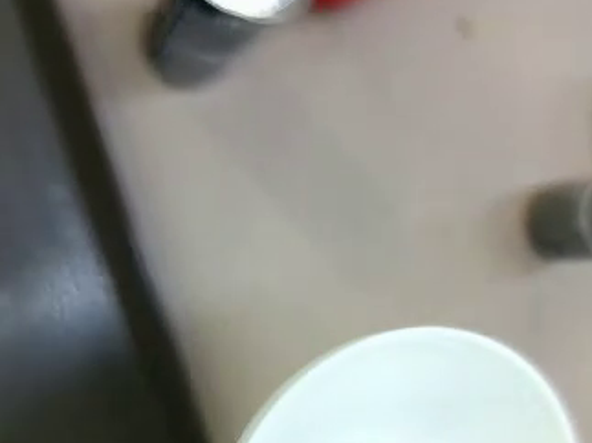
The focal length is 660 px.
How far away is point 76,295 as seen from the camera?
31.5 centimetres

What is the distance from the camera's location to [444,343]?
0.161 m

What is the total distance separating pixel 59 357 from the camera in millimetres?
309

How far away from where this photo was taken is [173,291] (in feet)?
1.102

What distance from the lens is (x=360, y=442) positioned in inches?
6.67

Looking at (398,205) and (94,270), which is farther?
(398,205)

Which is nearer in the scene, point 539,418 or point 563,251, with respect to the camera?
point 539,418

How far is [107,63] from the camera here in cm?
33.2

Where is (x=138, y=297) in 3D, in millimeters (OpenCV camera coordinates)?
(-77, 37, 319)

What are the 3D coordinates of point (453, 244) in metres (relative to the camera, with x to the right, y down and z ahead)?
(0.098, 0.012, 0.405)

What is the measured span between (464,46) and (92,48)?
23.6 cm

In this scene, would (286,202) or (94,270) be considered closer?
(94,270)

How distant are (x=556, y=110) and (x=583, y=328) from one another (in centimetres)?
15.4

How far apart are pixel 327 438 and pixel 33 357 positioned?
7.72 inches

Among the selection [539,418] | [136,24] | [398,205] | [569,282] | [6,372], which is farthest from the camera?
[569,282]

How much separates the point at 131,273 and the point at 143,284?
12 millimetres

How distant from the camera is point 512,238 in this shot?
0.424 metres

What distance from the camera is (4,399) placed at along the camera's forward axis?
296mm

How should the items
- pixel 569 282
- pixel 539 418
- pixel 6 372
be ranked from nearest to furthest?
pixel 539 418 < pixel 6 372 < pixel 569 282

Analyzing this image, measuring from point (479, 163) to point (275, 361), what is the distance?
183 mm

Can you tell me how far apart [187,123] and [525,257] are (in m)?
0.236

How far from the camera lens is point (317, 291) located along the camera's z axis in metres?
0.367

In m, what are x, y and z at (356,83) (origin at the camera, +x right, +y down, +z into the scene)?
(0.037, -0.082, 0.387)
